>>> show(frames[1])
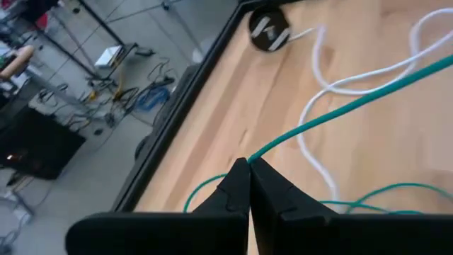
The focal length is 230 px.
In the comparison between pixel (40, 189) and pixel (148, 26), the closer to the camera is pixel (40, 189).
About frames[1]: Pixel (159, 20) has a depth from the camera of 2.9 m.
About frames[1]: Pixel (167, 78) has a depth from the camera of 2.0 m.
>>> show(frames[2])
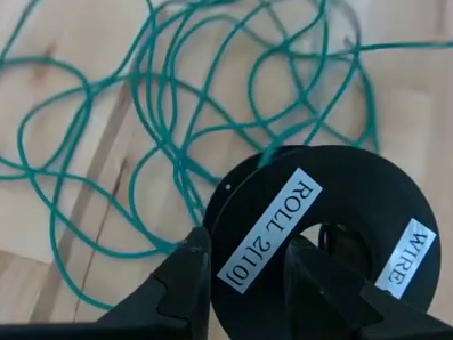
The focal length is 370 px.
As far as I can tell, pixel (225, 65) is 0.2 m from the camera.
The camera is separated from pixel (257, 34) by 0.2 m.
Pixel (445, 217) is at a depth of 0.2 m.
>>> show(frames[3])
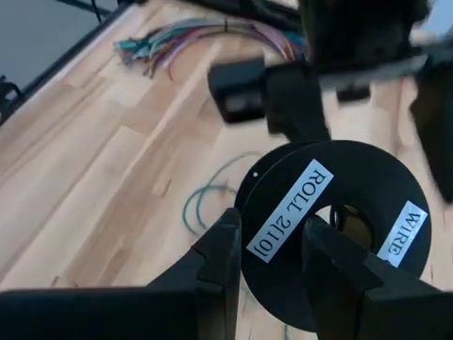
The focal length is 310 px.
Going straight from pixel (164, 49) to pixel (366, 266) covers 0.5 m.
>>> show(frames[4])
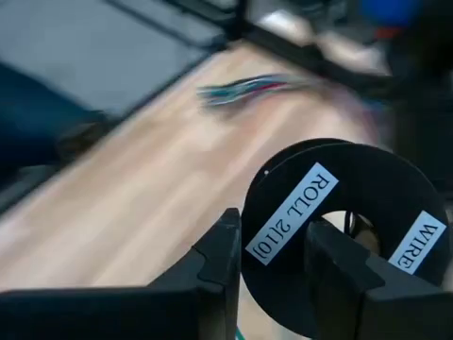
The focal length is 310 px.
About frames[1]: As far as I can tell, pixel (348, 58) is 0.3 m from the camera.
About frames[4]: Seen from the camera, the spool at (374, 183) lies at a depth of 0.1 m.
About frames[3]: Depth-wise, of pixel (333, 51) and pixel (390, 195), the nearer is pixel (390, 195).
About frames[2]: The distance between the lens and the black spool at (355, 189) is 0.1 m.
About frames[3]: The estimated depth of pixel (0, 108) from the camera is 0.4 m.
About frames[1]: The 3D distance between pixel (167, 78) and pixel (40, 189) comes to 1.5 m.
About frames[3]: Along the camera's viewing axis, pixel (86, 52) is 0.5 m out.
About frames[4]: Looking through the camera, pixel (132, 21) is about 2.0 m away.
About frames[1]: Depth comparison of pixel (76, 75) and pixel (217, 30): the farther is pixel (76, 75).
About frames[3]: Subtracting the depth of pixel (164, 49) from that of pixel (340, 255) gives -0.5 m.
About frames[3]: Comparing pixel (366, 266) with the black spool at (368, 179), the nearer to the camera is pixel (366, 266).
